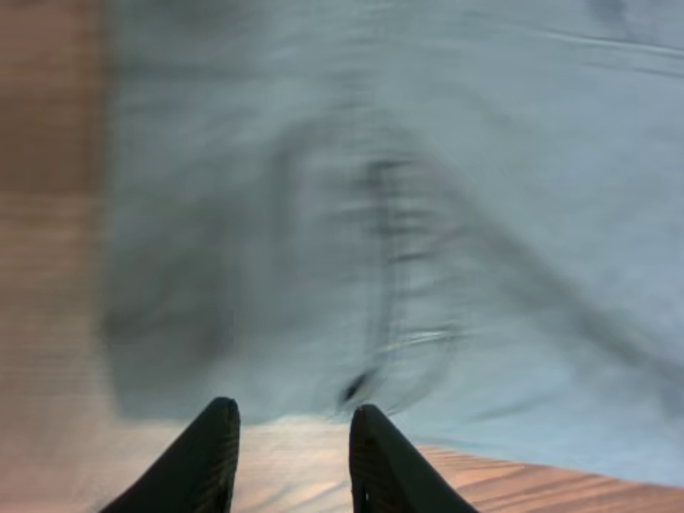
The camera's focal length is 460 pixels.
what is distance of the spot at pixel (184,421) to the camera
225 millimetres

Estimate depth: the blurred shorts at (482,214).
225 millimetres

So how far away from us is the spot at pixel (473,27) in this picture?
192 millimetres

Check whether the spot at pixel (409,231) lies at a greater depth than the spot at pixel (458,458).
No

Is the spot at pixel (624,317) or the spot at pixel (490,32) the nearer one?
The spot at pixel (490,32)

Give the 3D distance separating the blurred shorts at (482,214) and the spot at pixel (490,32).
78 millimetres

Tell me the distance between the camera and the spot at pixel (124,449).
222 millimetres

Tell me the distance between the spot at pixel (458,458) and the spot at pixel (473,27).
232 millimetres

